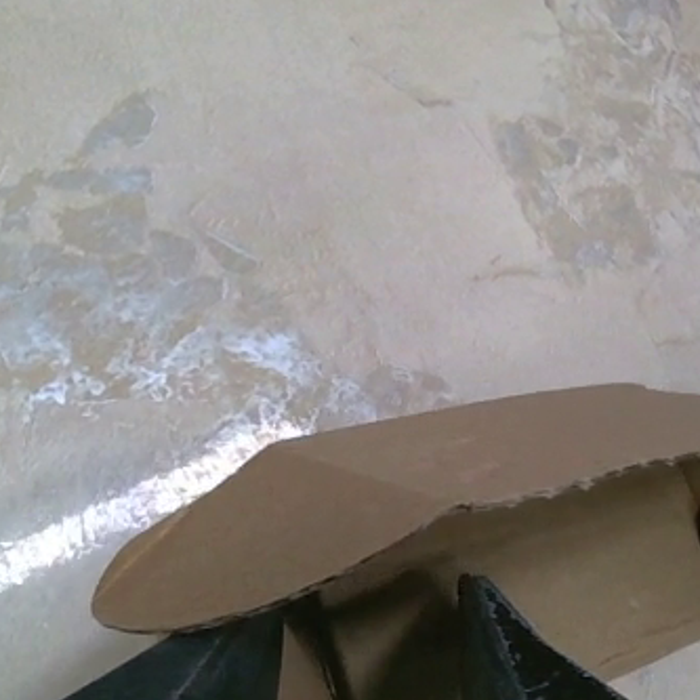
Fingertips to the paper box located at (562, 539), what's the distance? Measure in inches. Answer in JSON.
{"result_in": 1.8}
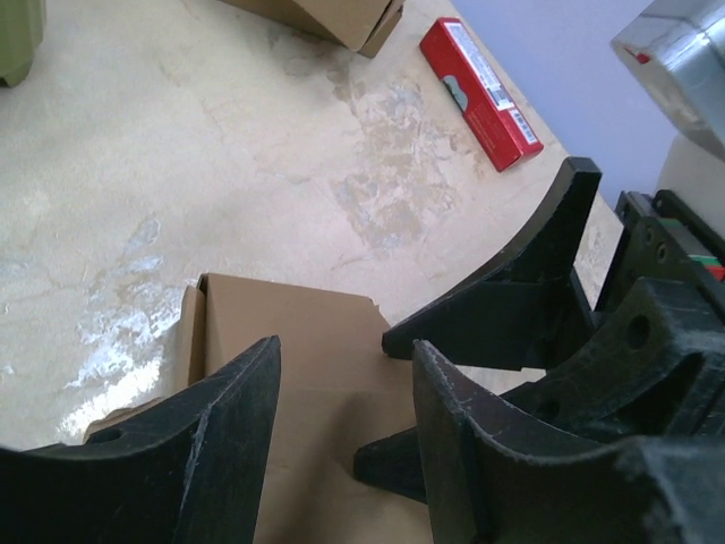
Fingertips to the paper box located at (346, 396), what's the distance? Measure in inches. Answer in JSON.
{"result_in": 1.8}
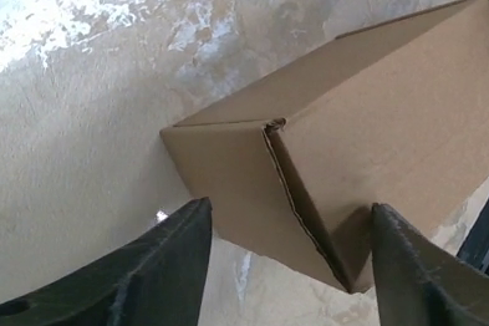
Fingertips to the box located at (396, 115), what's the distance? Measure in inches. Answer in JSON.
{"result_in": 1.8}
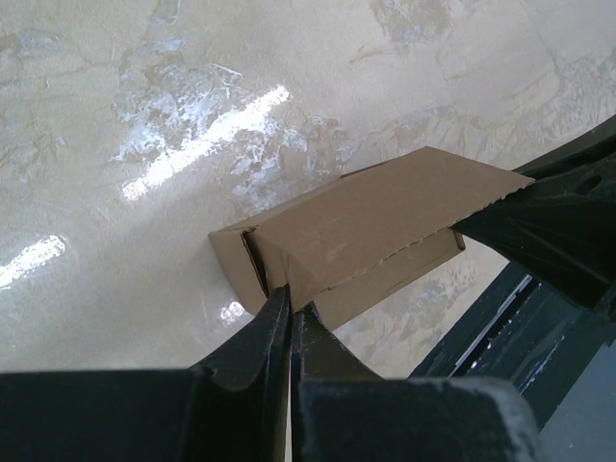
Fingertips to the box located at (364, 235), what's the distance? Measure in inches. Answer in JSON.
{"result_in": 1.5}
